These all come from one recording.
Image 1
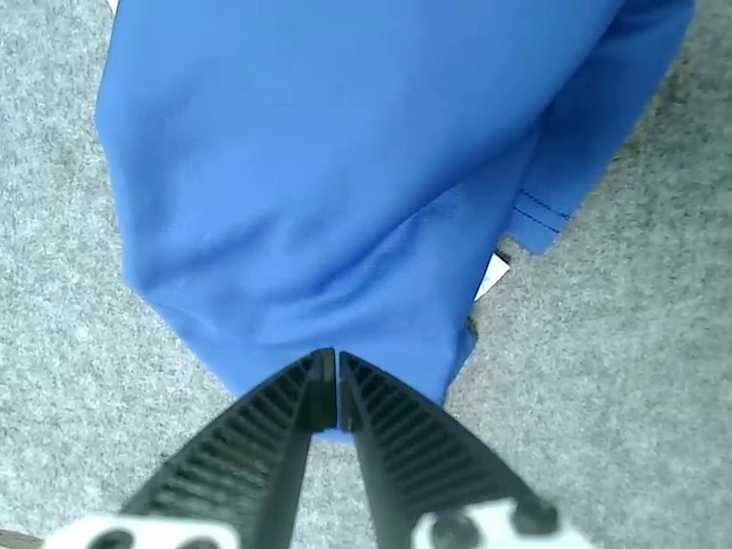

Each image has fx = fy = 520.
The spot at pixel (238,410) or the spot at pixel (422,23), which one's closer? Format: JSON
{"value": "spot at pixel (238,410)"}
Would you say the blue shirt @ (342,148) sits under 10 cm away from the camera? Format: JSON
{"value": false}
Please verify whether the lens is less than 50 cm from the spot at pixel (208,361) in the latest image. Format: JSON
{"value": true}
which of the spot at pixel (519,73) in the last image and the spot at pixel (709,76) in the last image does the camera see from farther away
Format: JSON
{"value": "spot at pixel (709,76) in the last image"}
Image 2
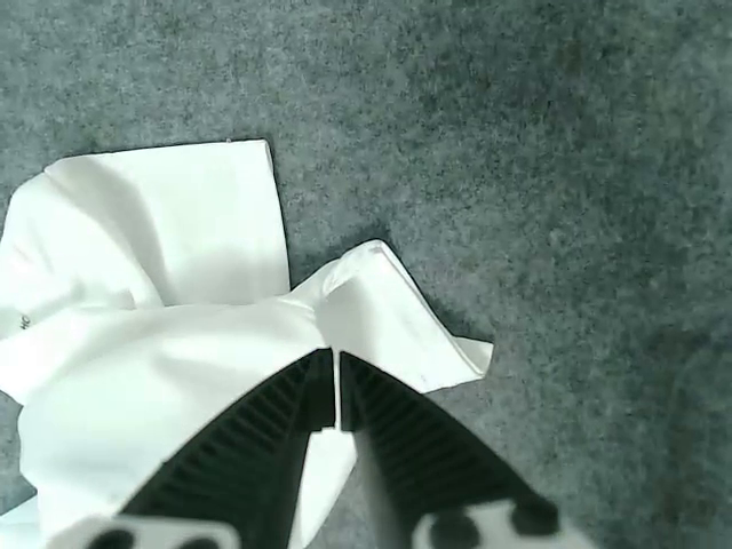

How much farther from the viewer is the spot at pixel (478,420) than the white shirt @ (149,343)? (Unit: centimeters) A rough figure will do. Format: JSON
{"value_cm": 5}
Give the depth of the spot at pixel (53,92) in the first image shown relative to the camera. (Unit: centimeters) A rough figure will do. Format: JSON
{"value_cm": 26}
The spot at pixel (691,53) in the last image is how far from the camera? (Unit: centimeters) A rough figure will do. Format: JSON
{"value_cm": 20}
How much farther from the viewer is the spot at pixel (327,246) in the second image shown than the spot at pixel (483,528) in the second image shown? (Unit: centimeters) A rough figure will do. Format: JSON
{"value_cm": 16}
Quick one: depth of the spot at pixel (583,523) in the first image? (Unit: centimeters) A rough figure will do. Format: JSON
{"value_cm": 24}
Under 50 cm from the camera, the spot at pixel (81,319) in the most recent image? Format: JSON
{"value": true}
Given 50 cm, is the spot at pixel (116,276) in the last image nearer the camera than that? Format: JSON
{"value": true}
